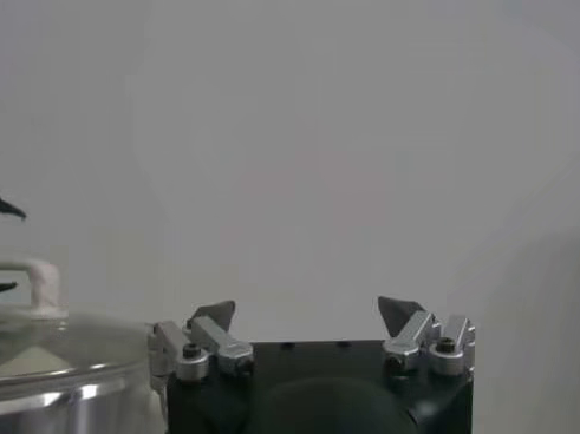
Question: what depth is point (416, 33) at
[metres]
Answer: 0.547 m

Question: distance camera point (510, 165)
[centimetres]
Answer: 58.8 cm

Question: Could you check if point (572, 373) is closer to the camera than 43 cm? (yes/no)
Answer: no

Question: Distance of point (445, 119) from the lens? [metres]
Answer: 0.569 m

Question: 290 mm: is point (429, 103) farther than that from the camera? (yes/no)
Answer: yes

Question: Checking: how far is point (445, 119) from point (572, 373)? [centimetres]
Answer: 44.5 cm

